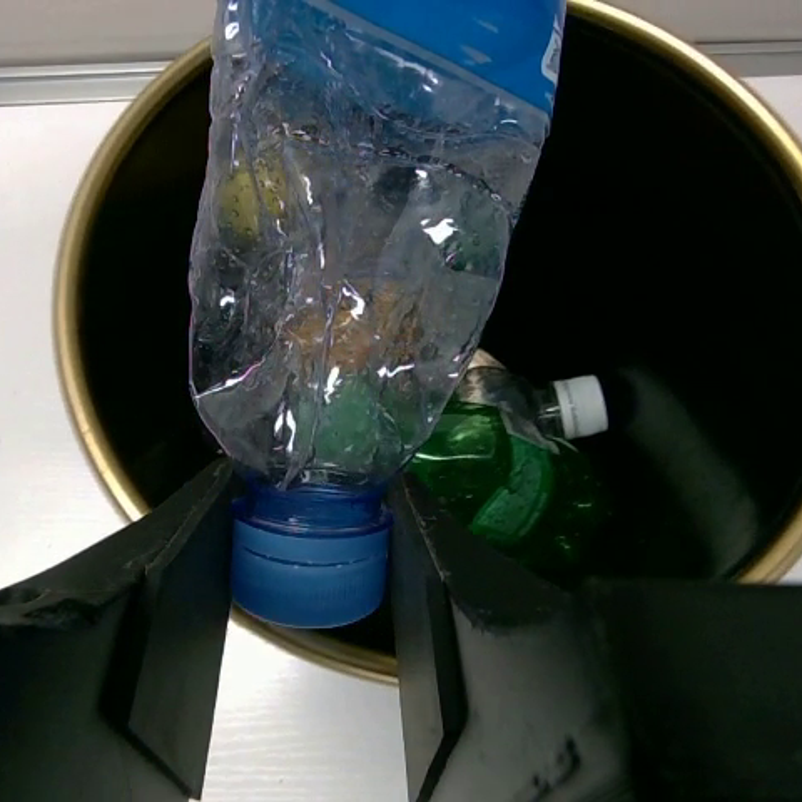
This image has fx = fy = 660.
(1) To center the gripper on the blue label at <482, 37>, go left or right?
Solution: That's right.
(2) What forward distance along the gripper's axis separates the fingertips from the blue label at <482, 37>, in cm?
Solution: Around 5.1 centimeters forward.
(3) fingertips to the dark bin at <97, 426> under 3 centimeters?
Solution: no
